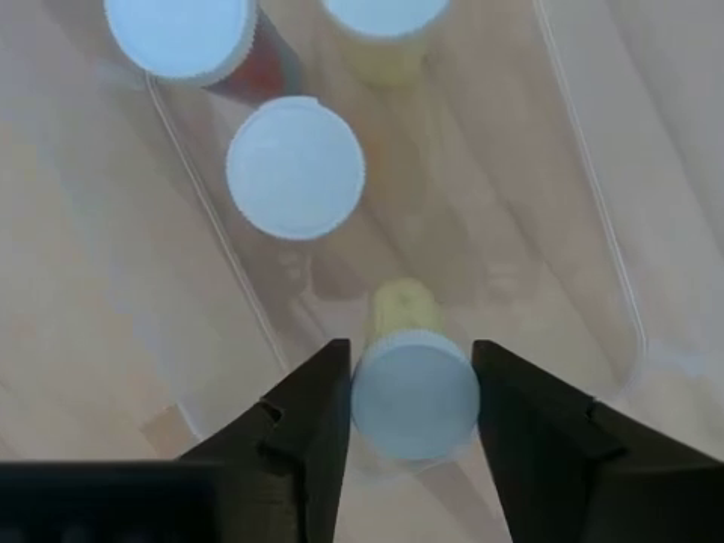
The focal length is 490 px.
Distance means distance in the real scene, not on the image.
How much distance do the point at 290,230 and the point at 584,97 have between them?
4.58 inches

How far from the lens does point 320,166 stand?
9.9 cm

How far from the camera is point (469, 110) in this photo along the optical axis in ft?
0.528

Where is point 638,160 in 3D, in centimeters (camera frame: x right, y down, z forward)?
(9.4, -3.8, 16.4)

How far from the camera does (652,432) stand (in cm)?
6.4

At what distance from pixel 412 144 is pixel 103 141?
10.3 centimetres

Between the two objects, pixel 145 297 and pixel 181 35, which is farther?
pixel 145 297

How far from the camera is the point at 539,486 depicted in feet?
0.235

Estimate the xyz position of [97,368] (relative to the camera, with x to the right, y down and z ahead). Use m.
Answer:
(-0.098, 0.036, 0.182)

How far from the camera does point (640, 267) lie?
171 millimetres

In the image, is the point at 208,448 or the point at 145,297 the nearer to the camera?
the point at 208,448

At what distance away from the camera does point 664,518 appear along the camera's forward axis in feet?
0.148

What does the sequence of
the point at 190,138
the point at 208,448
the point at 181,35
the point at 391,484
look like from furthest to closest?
the point at 391,484, the point at 190,138, the point at 181,35, the point at 208,448

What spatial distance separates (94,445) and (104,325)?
0.163 ft

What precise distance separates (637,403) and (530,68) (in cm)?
12.8

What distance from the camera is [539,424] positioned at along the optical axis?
7.0 centimetres

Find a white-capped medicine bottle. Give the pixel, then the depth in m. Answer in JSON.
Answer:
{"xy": [411, 395], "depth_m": 0.098}

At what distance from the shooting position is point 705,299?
6.82 inches
